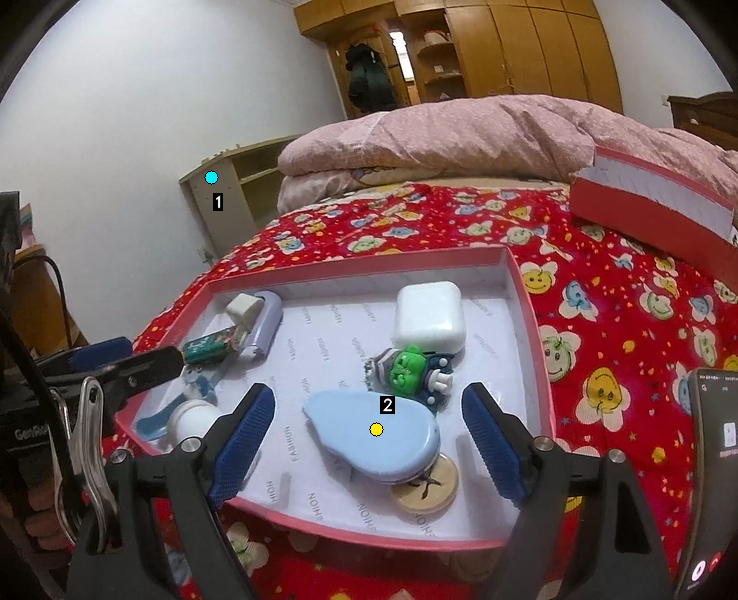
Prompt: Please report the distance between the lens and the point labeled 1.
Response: 113.5 cm

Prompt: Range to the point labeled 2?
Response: 11.8 cm

